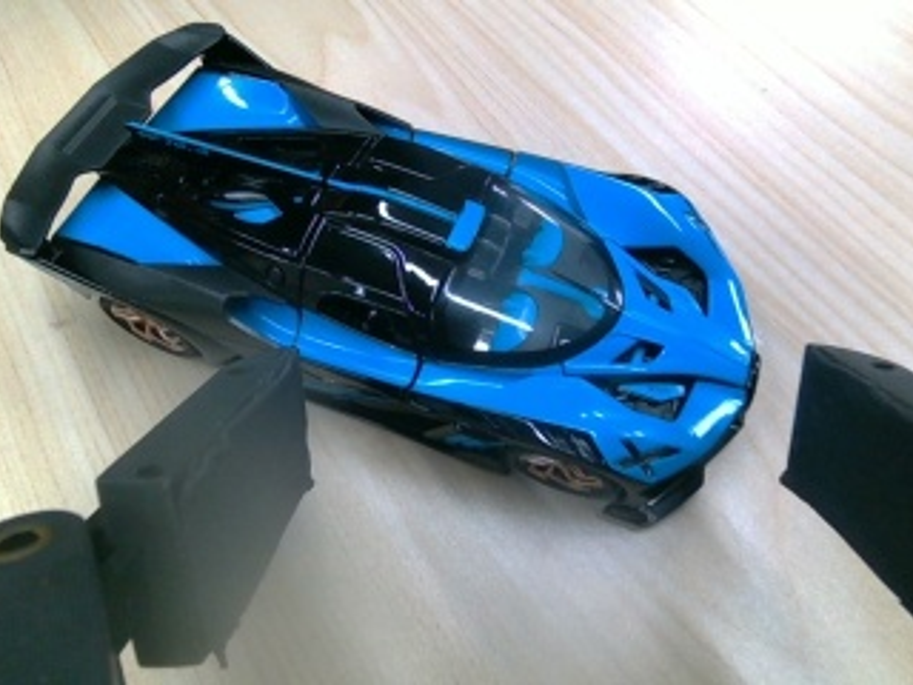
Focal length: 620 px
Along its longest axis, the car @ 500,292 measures 14.7 cm.
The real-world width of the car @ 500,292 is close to 6.2 cm.
